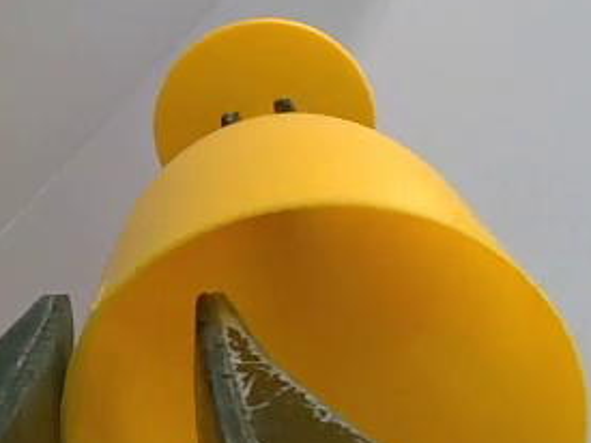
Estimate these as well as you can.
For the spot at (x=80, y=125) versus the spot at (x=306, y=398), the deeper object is the spot at (x=80, y=125).
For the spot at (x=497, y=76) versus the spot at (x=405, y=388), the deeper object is the spot at (x=497, y=76).
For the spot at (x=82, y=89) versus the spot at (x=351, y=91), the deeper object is the spot at (x=82, y=89).
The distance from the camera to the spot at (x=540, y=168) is 90.4 cm.
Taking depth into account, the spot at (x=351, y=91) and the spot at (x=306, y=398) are 18.6 cm apart.
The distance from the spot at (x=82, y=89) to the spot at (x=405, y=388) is 89.4 cm.
